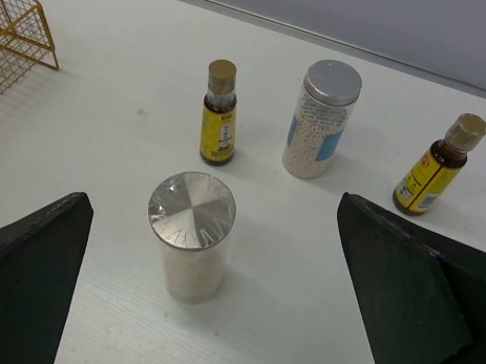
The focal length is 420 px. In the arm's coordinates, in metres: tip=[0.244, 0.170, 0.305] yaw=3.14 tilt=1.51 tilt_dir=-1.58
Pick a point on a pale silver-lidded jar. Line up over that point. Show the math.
Pale silver-lidded jar: pixel (192, 207)
Spot straight below the gripper: (204, 359)
Error right in the image ≈ -0.011 m
Error up in the image ≈ 0.081 m
Image right, in the arm's axes = (cos(yaw), sin(yaw)) = (cos(3.14), sin(3.14)) = (-1.000, 0.002)
Image up, in the arm's axes = (-sin(yaw), cos(yaw)) = (-0.002, -1.000)
Move = error right · image right + error up · image up = -0.011 · (-1.000, 0.002) + 0.081 · (-0.002, -1.000) = (0.011, -0.081) m
New position = tip + move = (0.244, 0.170) + (0.011, -0.081) = (0.255, 0.089) m
Distance to move = √(0.011² + (-0.081)²) = 0.082 m
Already lined up (within 0.02 m)? 0.082 ≥ 0.02, so no
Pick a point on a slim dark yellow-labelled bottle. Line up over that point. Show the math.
Slim dark yellow-labelled bottle: pixel (440, 165)
Spot straight below the gripper: (204, 359)
Error right in the image ≈ 0.236 m
Error up in the image ≈ 0.161 m
Image right, in the arm's axes = (cos(yaw), sin(yaw)) = (cos(3.14), sin(3.14)) = (-1.000, 0.002)
Image up, in the arm's axes = (-sin(yaw), cos(yaw)) = (-0.002, -1.000)
Move = error right · image right + error up · image up = 0.236 · (-1.000, 0.002) + 0.161 · (-0.002, -1.000) = (-0.236, -0.161) m
New position = tip + move = (0.244, 0.170) + (-0.236, -0.161) = (0.008, 0.009) m
Distance to move = √((-0.236)² + (-0.161)²) = 0.286 m
Already lined up (within 0.02 m)? 0.286 ≥ 0.02, so no
